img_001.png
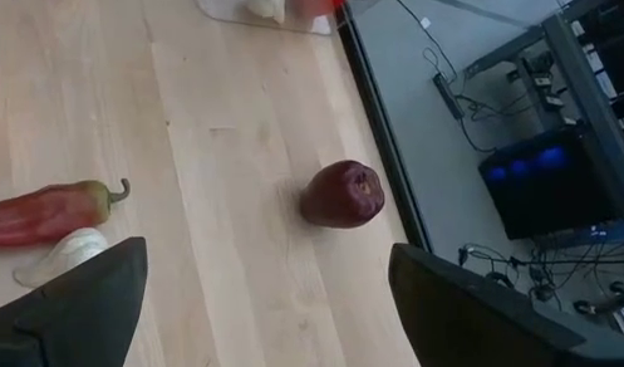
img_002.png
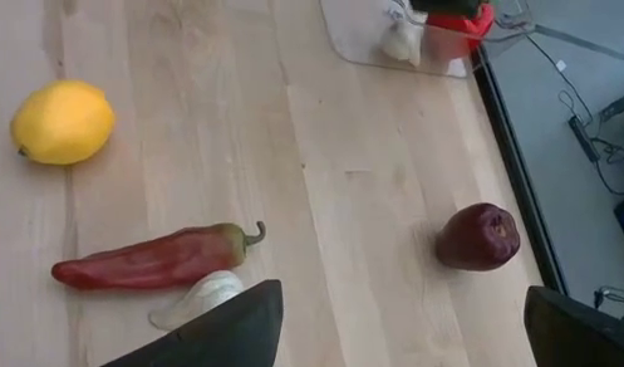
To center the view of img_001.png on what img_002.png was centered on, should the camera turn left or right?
Left

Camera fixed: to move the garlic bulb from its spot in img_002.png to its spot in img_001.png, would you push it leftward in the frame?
Yes

